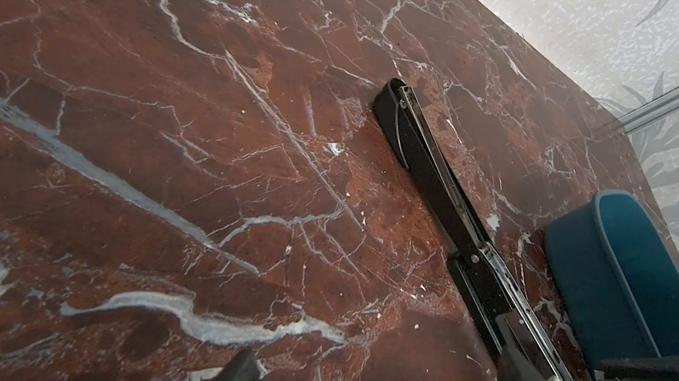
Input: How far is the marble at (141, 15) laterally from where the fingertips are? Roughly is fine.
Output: Left: 13 centimeters.
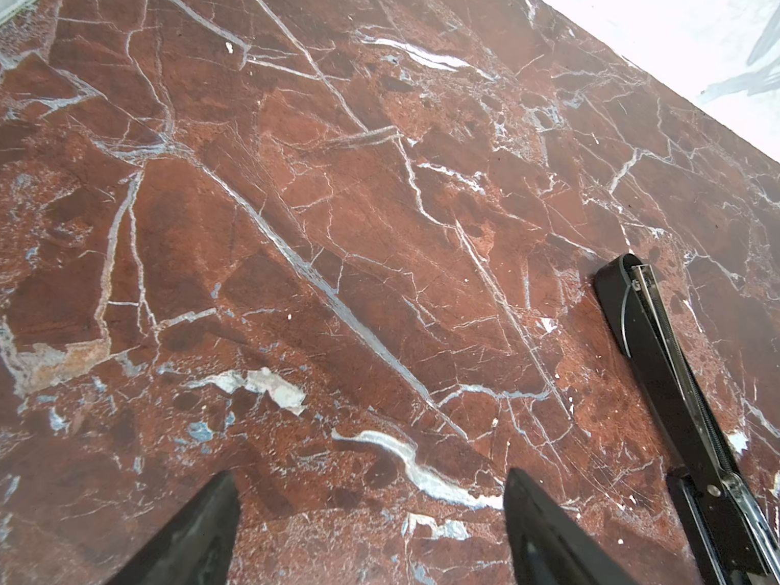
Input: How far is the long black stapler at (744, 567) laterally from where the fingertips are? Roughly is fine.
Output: Right: 22 centimeters.
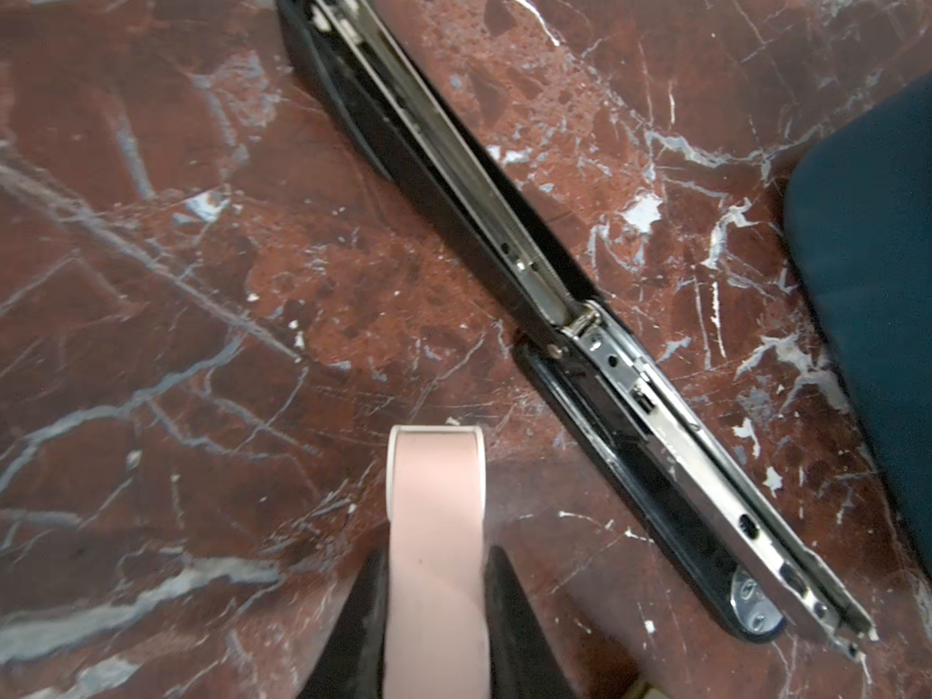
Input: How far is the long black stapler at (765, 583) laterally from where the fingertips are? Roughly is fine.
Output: Right: 11 centimeters.
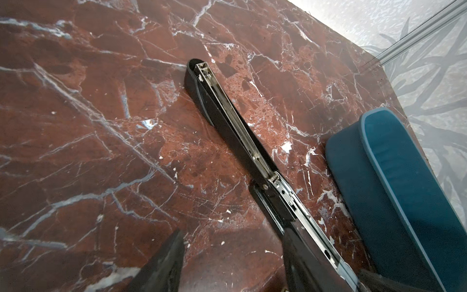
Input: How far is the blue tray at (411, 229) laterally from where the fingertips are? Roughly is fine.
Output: Right: 19 centimeters.
